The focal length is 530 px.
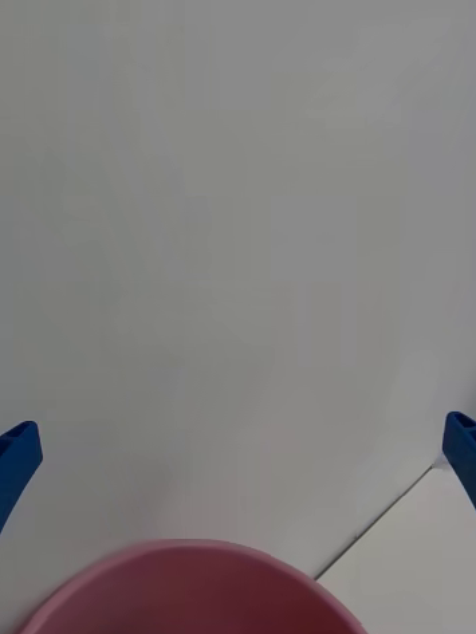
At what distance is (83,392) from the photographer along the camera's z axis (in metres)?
0.20

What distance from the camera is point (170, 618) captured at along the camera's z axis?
0.940 ft

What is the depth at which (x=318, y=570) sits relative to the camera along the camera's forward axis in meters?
0.53

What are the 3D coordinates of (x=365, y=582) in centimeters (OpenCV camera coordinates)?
(13.1, 27.2, 55.3)

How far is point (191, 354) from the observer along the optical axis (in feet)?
0.76

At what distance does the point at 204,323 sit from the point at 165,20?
0.12 m

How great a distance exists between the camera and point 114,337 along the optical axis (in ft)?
0.64

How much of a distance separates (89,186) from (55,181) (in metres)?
0.01

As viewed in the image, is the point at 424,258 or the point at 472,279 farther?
the point at 472,279

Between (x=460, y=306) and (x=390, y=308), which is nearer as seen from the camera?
(x=390, y=308)

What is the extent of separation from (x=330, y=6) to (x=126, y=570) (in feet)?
0.87

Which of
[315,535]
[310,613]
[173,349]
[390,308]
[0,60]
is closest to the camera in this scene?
[0,60]

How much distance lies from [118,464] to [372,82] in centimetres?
20.9

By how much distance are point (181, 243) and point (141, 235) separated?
20mm

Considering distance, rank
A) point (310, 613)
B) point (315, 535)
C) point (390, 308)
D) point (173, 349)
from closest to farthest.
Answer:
point (173, 349), point (310, 613), point (390, 308), point (315, 535)

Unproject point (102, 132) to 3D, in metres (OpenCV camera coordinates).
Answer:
(-0.041, -0.056, 0.156)

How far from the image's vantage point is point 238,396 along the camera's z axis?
27.5 cm

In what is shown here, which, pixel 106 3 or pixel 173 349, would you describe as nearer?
pixel 106 3

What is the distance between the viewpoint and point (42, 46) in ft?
0.44

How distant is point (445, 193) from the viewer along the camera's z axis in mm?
357

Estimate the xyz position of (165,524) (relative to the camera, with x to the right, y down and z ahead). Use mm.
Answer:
(-37, 107, 280)

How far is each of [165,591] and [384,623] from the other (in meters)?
0.33

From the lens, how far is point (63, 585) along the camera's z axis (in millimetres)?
239
